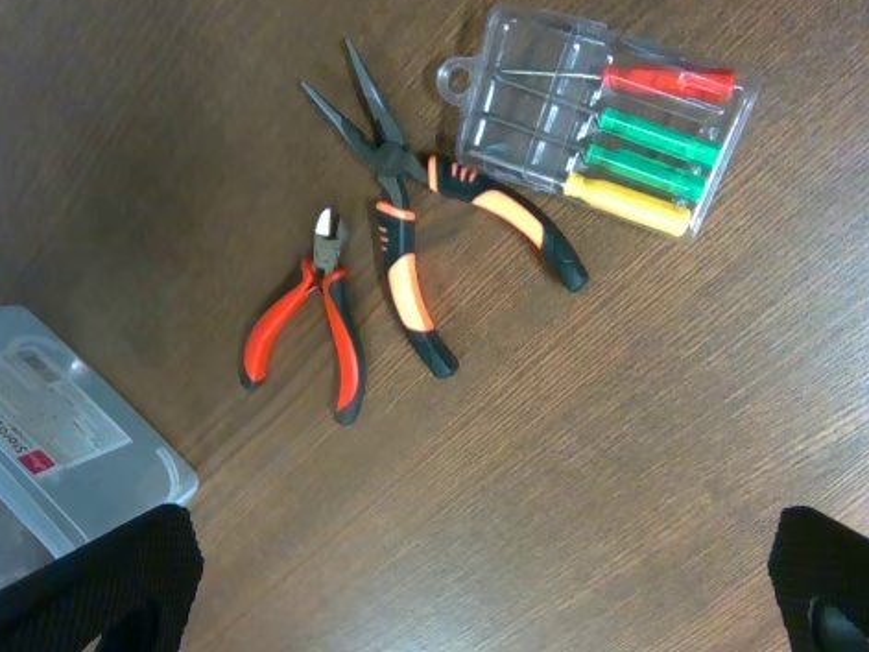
<question>Based on this wrist cam shot, is the printed label at [10, 390] left of where the TCP is now?</question>
<answer>yes</answer>
<question>How far is the printed label at [10, 390] in front of your fingers, counting only the gripper's forward direction (centimeters)?</question>
<answer>Still 19.2 centimeters.</answer>
